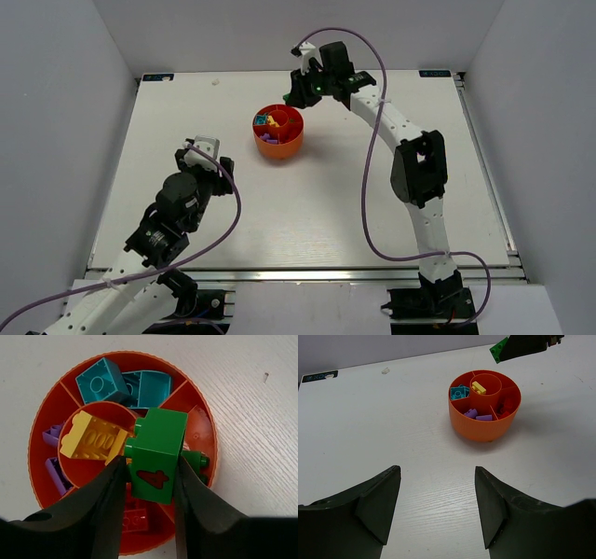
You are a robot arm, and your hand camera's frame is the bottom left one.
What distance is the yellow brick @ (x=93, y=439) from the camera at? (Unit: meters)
Looks like 0.205 metres.
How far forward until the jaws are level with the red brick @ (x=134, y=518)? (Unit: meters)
It's 0.009 metres.
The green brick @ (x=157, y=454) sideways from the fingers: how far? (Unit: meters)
Probably 0.004 metres right.
